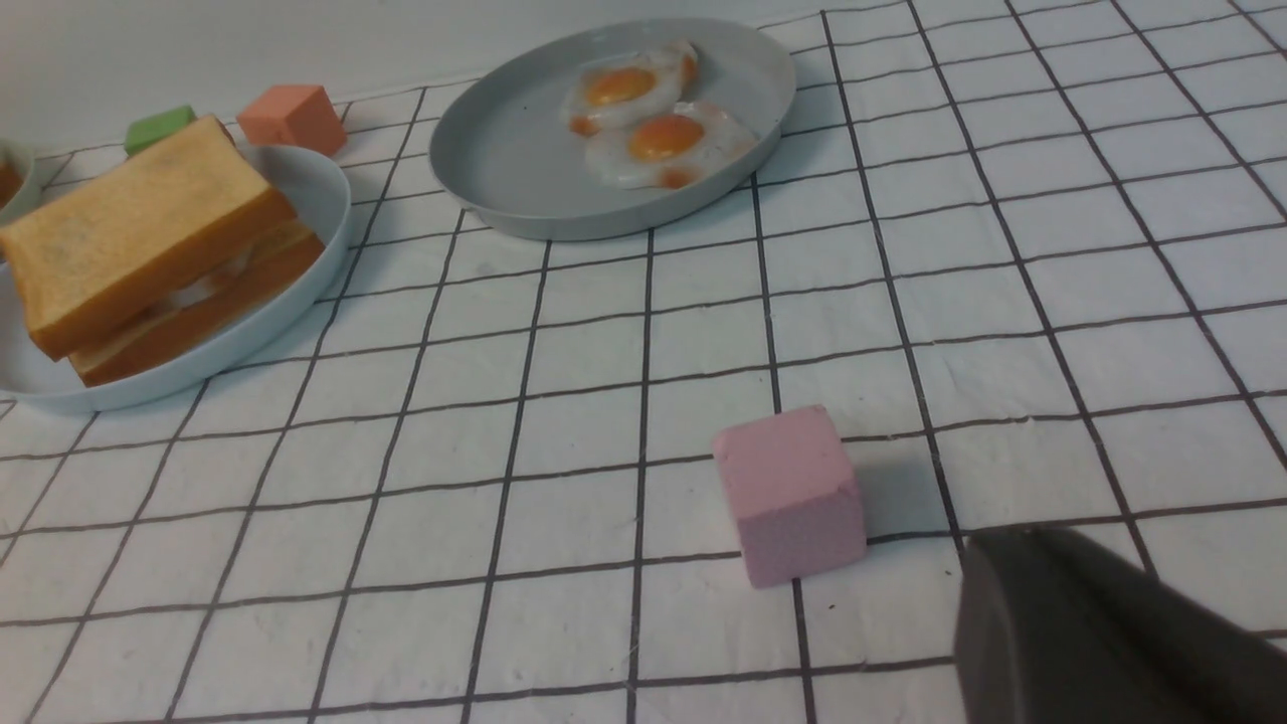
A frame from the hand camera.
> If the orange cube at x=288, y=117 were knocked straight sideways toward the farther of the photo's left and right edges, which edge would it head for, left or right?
right
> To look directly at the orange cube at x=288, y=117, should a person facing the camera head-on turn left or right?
right
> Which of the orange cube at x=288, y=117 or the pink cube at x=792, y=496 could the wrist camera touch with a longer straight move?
the orange cube
